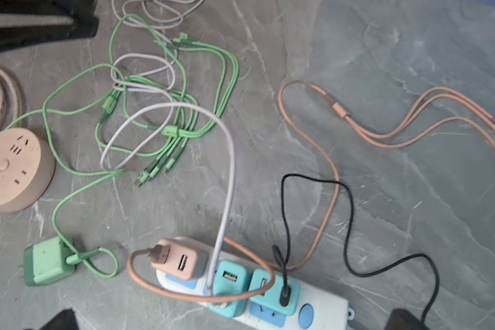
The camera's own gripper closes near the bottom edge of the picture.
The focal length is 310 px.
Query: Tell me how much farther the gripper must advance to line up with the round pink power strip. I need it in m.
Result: 0.280 meters.
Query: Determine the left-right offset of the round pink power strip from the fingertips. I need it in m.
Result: 0.281 meters left.
